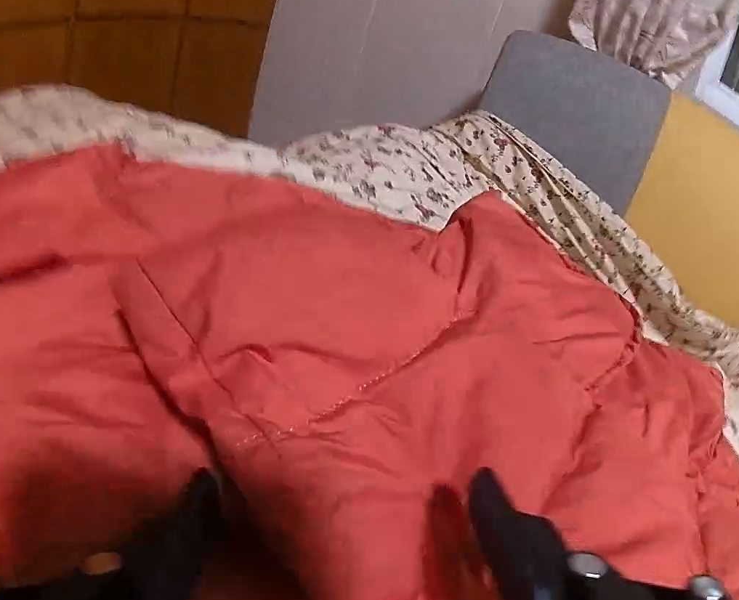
Q1. I wonder if point (526, 402) is further away from the camera than point (344, 172). True or false?
A1. False

Q2. Would you say point (459, 388) sits under 10 inches away from the camera? True or false?
A2. True

Q3. Which is at a greater distance from the camera, point (75, 256) or point (569, 349)?
A3. Point (569, 349)

Q4. Let me know the depth of point (176, 283). (in inches) No need to be exact.
A4. 6 inches

Q5. What is the depth value of point (296, 301)? (in inches) No need to be exact.
A5. 7 inches

